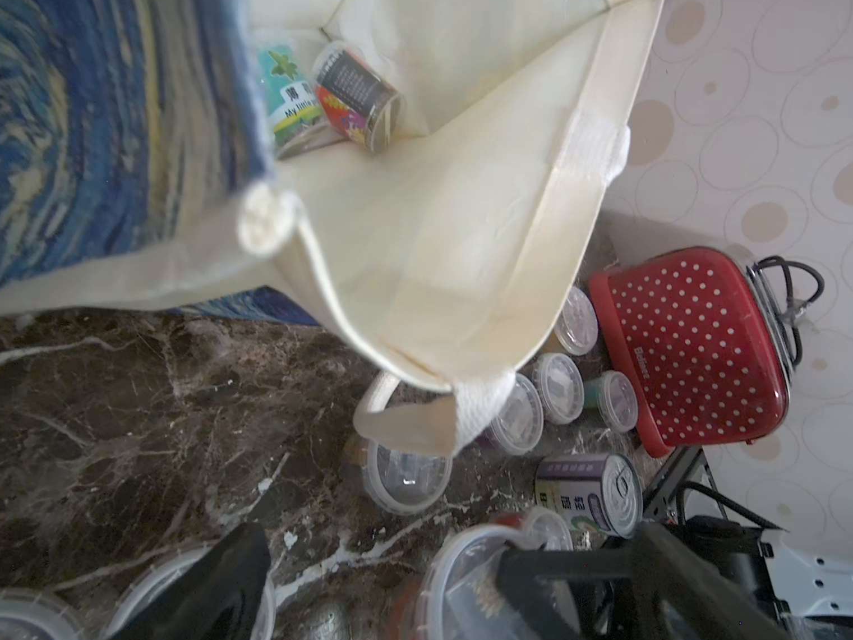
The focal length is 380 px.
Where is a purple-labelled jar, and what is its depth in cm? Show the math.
Position in the image: (590, 493)
Endpoints: (534, 496), (641, 496)
Apparent size = 641 - 534 = 107 px
Physical size ≈ 11.1 cm
Distance from the camera = focal length * physical size / apparent size = 380 * 11.1 / 107 = 39.4 cm
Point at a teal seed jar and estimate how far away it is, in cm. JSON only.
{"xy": [287, 91], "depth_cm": 28.0}
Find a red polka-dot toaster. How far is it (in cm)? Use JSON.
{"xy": [695, 348], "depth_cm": 49.4}
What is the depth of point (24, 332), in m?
0.205
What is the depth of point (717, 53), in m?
0.606
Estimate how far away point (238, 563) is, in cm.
8.1
